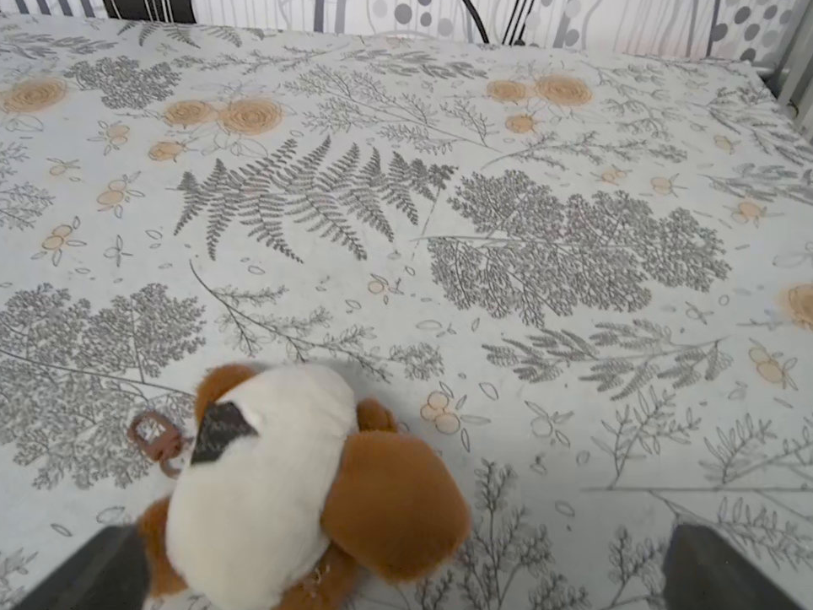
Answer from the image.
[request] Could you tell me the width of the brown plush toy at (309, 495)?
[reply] Approximately 7.9 centimeters.
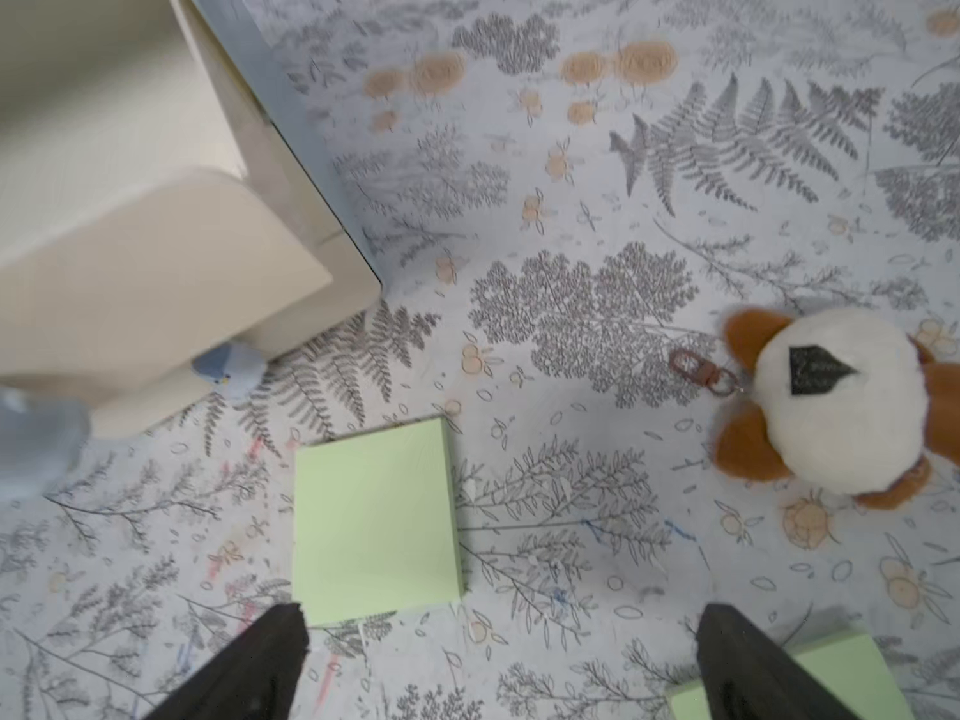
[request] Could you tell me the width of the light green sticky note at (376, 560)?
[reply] Approximately 7.9 centimeters.
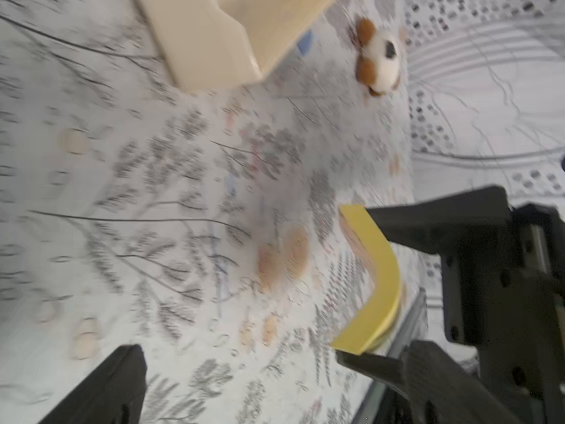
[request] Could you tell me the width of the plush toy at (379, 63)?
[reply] Approximately 5.0 centimeters.
